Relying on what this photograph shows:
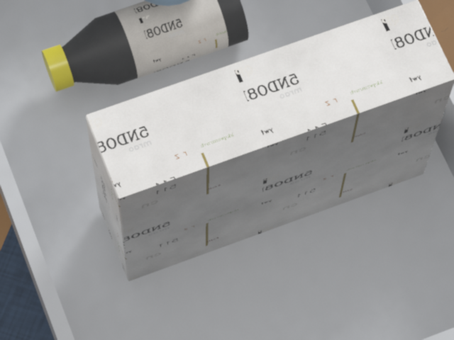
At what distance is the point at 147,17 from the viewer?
1156 millimetres

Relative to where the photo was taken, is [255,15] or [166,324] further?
[255,15]

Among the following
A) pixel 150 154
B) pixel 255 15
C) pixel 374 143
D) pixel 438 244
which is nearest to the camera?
pixel 150 154

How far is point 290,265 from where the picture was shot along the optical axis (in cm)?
113.1

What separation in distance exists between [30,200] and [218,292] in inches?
5.64

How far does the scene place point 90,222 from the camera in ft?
3.76

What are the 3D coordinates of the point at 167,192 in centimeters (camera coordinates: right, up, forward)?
(-3.5, -1.3, 100.4)

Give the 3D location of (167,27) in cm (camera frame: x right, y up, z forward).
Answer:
(-4.0, 9.7, 115.5)

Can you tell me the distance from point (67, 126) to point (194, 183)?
194 millimetres

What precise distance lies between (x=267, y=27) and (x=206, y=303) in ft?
0.70

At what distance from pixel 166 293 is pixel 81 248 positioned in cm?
6.6

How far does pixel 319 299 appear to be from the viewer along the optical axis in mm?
1120

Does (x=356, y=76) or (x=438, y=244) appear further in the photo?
(x=438, y=244)

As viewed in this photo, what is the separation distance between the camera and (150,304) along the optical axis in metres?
1.12

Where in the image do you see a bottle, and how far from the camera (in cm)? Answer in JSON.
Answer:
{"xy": [145, 41], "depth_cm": 115.2}

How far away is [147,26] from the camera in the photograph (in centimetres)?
115.3

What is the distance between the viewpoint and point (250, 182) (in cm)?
104.3

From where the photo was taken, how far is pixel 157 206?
1.02m
